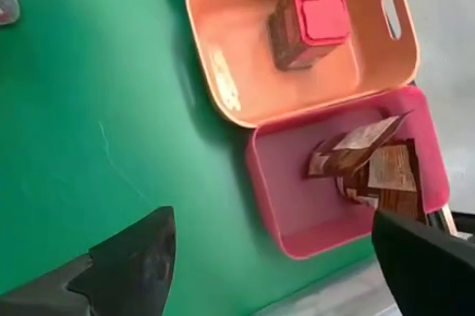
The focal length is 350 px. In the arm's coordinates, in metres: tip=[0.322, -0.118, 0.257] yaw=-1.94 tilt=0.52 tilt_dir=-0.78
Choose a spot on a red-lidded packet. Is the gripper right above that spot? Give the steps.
Red-lidded packet: pixel (317, 13)
Spot straight below the gripper: (199, 207)
Gap right in the image ≈ 0.089 m
Gap up in the image ≈ 0.169 m
Image right, in the arm's axes = (cos(yaw), sin(yaw)) = (cos(-1.94), sin(-1.94)) = (-0.361, -0.933)
Image up, in the arm's axes = (-sin(yaw), cos(yaw)) = (0.933, -0.361)
Move = gap right × image right + gap up × image up = 0.089 × (-0.361, -0.933) + 0.169 × (0.933, -0.361) = (0.126, -0.144) m
Target = tip + move = (0.322, -0.118) + (0.126, -0.144) = (0.448, -0.262) m
Length of the move = √(0.126² + (-0.144)²) = 0.191 m
Lined up (within 0.02 m)? 0.191 ≥ 0.02, so no
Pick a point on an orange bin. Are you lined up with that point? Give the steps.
Orange bin: pixel (220, 63)
Spot straight below the gripper: (199, 207)
Gap right in the image ≈ 0.017 m
Gap up in the image ≈ 0.148 m
Image right, in the arm's axes = (cos(yaw), sin(yaw)) = (cos(-1.94), sin(-1.94)) = (-0.361, -0.933)
Image up, in the arm's axes = (-sin(yaw), cos(yaw)) = (0.933, -0.361)
Move = gap right × image right + gap up × image up = 0.017 × (-0.361, -0.933) + 0.148 × (0.933, -0.361) = (0.132, -0.069) m
Target = tip + move = (0.322, -0.118) + (0.132, -0.069) = (0.454, -0.187) m
Length of the move = √(0.132² + (-0.069)²) = 0.149 m
Lined up (within 0.02 m)? 0.149 ≥ 0.02, so no
